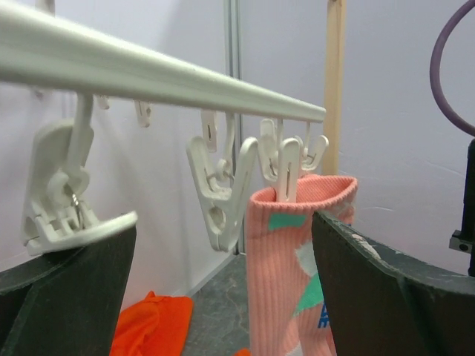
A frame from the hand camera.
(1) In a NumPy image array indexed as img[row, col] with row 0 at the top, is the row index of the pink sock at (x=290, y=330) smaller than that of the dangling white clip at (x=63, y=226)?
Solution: no
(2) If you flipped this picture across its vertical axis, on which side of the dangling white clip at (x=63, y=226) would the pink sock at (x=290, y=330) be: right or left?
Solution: left
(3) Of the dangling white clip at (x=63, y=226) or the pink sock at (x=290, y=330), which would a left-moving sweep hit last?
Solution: the dangling white clip
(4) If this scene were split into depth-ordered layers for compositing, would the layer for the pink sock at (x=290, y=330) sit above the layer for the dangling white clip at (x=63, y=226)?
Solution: no
